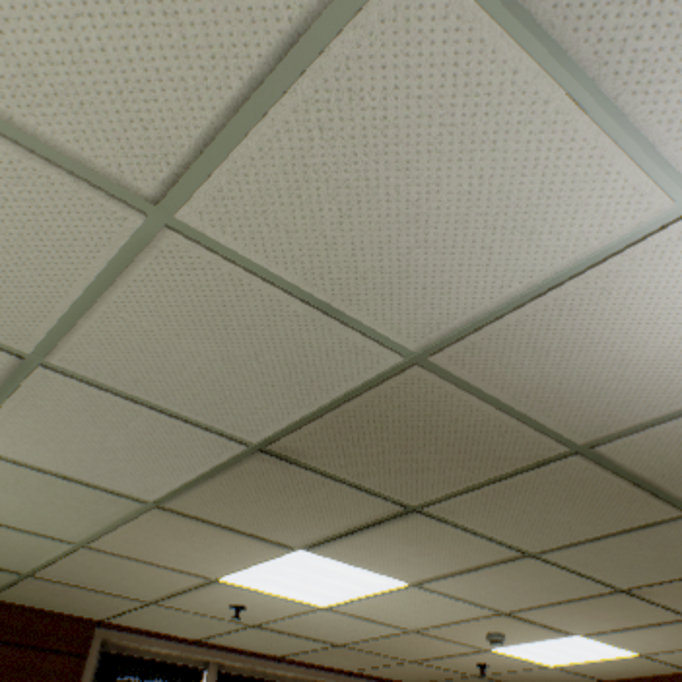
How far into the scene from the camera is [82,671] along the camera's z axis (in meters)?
5.70

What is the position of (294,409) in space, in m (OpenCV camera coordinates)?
(-0.19, 0.27, 2.55)

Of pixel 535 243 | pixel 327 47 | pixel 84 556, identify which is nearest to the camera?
pixel 327 47

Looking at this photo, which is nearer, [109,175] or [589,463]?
[109,175]

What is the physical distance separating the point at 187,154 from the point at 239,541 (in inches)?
116

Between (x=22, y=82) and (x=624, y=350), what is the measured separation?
194 centimetres

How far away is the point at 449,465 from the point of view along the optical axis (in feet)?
9.54

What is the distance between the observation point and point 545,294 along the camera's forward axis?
6.19 feet

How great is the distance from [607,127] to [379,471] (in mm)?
1989

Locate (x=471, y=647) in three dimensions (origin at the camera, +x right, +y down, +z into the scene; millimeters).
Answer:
(1234, 2867, 6122)

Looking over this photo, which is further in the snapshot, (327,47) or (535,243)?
(535,243)

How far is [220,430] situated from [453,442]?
3.33ft

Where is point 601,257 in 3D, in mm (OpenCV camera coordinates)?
(751, -245, 1761)

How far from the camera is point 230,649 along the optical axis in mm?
6639

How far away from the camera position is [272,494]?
3.30 meters

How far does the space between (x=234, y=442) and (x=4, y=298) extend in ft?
3.79

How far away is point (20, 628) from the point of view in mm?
5526

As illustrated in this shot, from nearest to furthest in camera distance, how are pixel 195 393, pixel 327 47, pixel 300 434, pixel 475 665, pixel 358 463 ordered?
pixel 327 47, pixel 195 393, pixel 300 434, pixel 358 463, pixel 475 665

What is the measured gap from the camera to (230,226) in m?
1.72

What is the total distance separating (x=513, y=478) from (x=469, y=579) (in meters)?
1.66

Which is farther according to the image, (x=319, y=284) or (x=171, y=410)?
(x=171, y=410)

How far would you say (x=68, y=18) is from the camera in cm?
125

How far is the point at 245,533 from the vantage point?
3.84 meters
